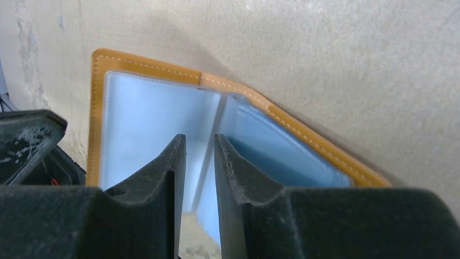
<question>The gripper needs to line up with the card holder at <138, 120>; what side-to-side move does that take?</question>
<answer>34mm left.</answer>
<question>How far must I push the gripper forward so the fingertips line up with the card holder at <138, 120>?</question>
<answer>11mm.</answer>
